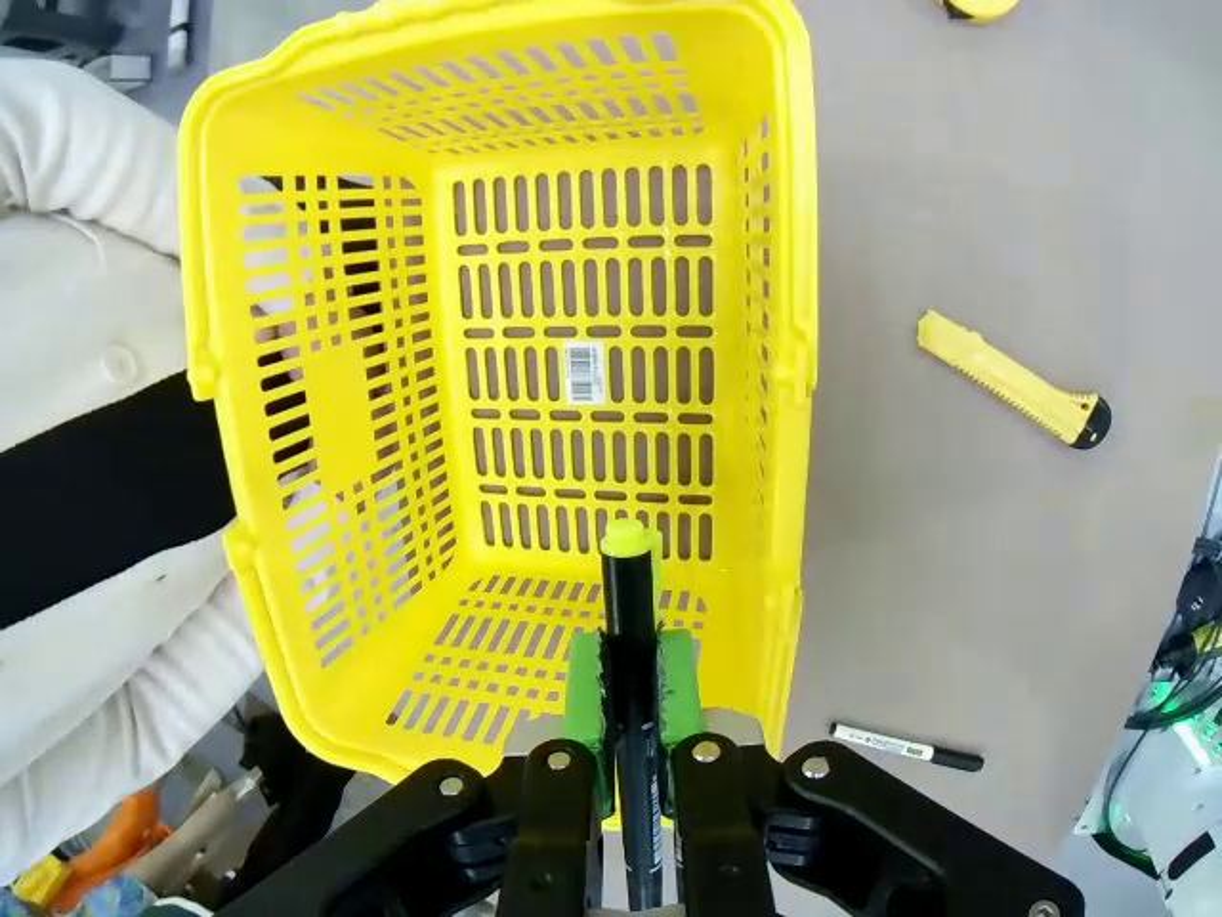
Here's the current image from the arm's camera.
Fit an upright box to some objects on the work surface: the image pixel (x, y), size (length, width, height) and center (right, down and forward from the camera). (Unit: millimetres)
yellow utility knife: [1081, 421], [144, 33, 16], [244, -46, 365] mm

